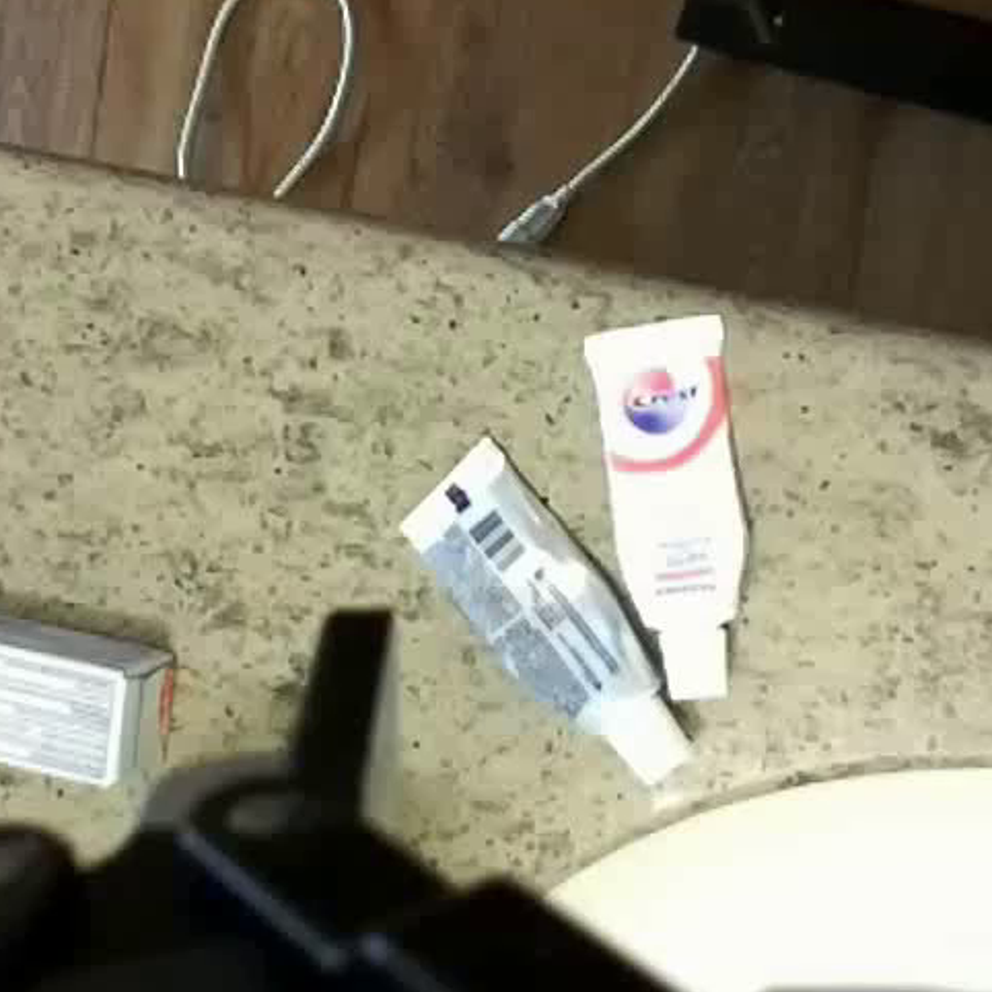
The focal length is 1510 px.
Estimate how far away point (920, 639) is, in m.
0.394
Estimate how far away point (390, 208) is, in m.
1.309
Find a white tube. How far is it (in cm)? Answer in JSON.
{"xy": [534, 597], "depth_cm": 41.6}
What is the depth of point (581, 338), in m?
0.415
